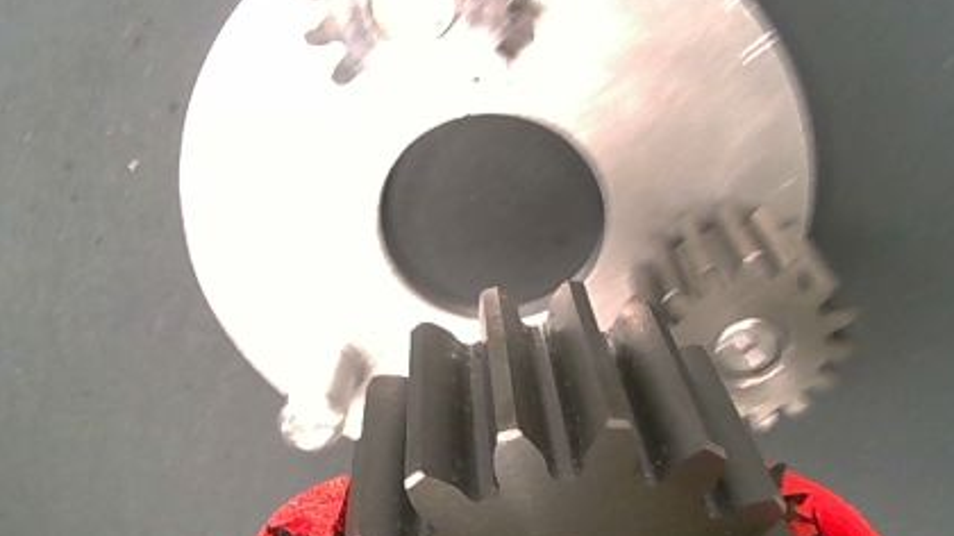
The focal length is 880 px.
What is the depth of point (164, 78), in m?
0.183
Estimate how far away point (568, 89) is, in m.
0.175
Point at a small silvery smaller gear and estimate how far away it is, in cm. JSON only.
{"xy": [739, 287], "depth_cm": 16.5}
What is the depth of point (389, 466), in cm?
8.2
